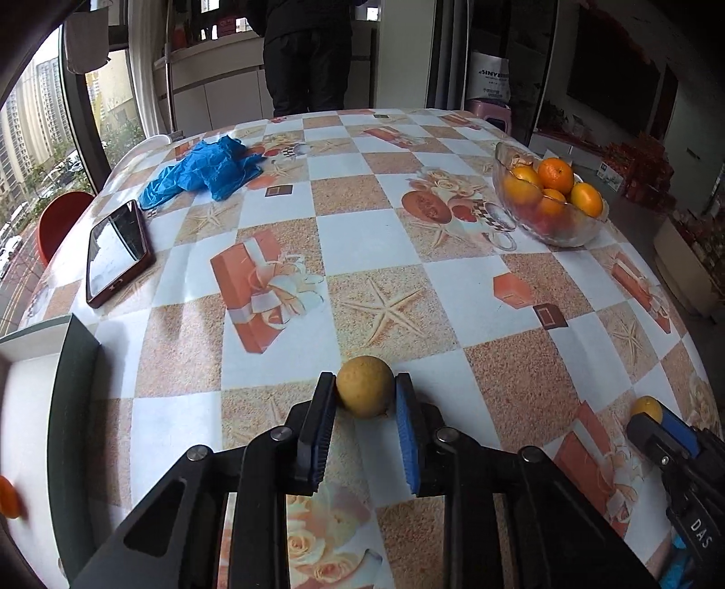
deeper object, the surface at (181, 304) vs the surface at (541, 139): The surface at (541, 139)
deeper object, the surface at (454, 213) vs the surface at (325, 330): The surface at (454, 213)
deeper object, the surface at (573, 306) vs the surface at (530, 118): The surface at (530, 118)
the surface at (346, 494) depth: 9.9 cm
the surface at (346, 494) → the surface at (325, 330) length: 8.4 cm
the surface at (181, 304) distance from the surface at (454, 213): 22.3 cm
